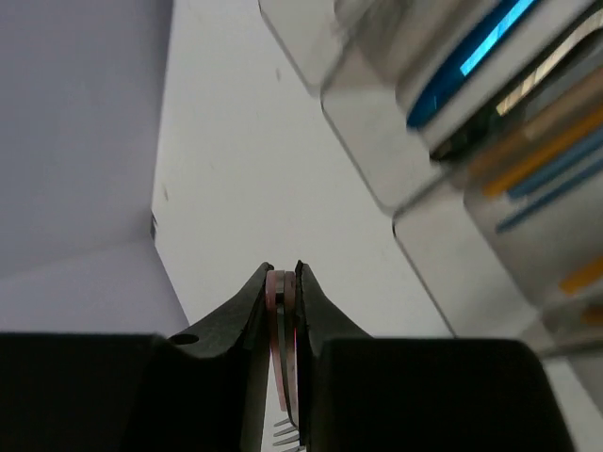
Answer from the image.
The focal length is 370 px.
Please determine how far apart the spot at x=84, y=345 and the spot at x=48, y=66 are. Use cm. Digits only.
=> 57
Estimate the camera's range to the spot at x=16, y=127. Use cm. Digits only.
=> 52
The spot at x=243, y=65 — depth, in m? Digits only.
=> 0.37
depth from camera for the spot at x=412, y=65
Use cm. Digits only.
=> 21
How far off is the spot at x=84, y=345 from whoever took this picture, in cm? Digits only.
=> 3
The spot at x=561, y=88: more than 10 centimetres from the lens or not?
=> Yep
